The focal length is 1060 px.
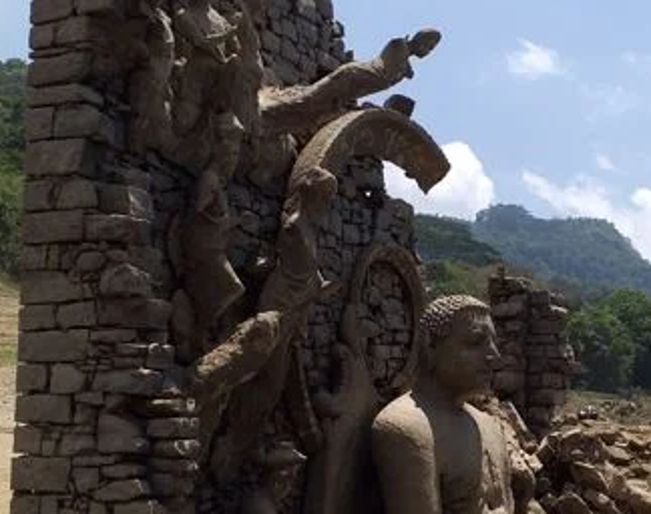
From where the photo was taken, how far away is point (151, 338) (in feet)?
24.5

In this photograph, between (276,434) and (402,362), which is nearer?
(276,434)

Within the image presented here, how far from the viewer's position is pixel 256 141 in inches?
357

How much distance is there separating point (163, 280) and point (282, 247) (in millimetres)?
1269

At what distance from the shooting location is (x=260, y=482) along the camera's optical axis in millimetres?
8685

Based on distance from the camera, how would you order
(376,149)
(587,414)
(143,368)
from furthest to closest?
(587,414) > (376,149) > (143,368)

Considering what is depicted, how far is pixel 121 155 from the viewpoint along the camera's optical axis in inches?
309

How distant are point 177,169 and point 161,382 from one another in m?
1.75

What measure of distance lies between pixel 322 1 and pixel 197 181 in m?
3.31

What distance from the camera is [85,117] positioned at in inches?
297

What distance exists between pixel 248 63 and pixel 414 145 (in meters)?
2.80

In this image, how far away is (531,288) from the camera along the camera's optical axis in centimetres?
1401

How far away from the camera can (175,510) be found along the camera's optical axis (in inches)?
286

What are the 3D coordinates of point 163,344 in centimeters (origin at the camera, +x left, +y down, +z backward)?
(110, 62, -750)

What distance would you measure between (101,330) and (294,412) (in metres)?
2.13

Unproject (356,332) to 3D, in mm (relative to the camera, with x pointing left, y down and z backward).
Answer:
(-293, 706, -9886)

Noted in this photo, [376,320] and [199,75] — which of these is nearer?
[199,75]

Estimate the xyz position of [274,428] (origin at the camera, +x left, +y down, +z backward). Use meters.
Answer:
(0.43, 1.45, -8.92)

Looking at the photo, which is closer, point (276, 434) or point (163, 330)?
point (163, 330)

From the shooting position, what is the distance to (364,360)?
32.2 ft

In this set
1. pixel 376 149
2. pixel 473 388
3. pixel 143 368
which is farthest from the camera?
pixel 376 149

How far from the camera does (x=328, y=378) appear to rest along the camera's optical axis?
9.48 meters

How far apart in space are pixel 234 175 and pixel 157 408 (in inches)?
91.7
